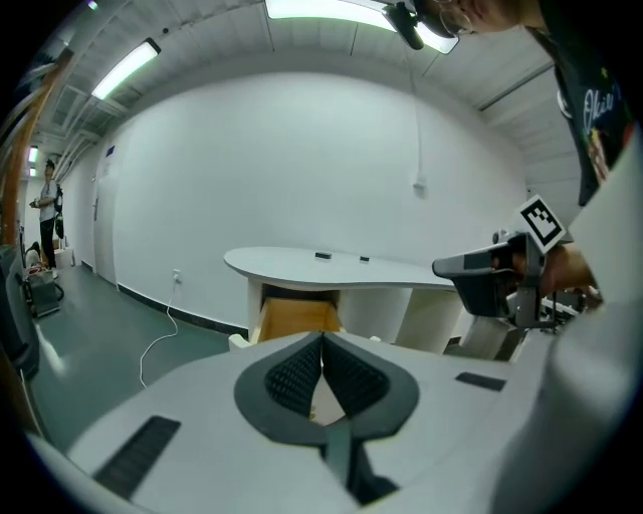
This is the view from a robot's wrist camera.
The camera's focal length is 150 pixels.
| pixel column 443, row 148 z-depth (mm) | 865 |
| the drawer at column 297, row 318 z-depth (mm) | 512 |
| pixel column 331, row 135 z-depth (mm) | 856 |
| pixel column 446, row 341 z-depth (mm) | 583 |
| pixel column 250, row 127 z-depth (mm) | 837 |
